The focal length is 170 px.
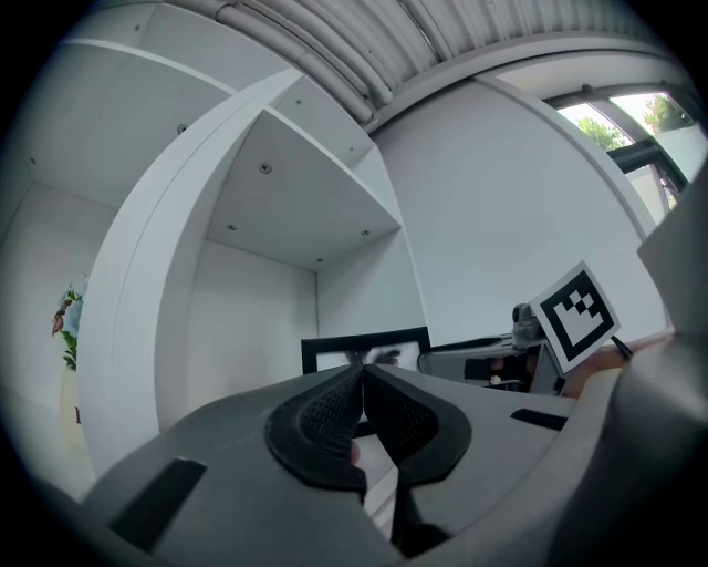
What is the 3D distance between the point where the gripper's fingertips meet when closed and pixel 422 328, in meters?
0.11

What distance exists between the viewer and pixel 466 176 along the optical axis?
534mm

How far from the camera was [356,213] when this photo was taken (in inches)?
9.55

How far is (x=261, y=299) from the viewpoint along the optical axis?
0.952 feet

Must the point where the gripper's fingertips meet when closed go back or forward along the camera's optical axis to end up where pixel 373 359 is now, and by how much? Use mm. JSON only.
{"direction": "forward", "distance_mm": 66}

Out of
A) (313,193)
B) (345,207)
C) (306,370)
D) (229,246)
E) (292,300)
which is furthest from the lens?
(292,300)

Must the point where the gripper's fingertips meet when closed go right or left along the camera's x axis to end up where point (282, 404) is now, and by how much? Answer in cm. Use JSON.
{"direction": "left", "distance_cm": 3.7}

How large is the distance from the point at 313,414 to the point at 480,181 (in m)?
0.79

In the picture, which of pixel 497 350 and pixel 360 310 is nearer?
pixel 497 350

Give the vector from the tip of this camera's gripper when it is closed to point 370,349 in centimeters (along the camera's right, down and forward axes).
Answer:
(0.6, 2.2, 6.9)

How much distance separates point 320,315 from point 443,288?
0.41 metres

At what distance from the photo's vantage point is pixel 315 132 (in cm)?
33.6

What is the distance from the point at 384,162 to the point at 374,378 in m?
1.08

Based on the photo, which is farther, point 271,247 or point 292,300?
point 292,300

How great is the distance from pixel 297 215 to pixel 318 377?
22.1cm

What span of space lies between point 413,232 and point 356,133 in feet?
1.37

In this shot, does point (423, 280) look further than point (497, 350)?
Yes

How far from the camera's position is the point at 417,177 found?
2.239 feet

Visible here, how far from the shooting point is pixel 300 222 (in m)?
0.24

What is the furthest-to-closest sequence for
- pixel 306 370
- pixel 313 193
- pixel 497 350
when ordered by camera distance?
1. pixel 313 193
2. pixel 306 370
3. pixel 497 350

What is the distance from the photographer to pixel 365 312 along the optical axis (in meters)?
0.30

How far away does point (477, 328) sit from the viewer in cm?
43.6

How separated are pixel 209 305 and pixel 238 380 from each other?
129 millimetres

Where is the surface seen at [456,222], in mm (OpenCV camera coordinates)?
(359, -217, 540)

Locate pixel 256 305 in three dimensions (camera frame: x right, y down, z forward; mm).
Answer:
(-186, 43, 279)

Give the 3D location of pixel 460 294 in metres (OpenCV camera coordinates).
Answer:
(0.333, 0.040, 0.491)

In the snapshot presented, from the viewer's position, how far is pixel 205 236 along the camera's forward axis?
0.20 m
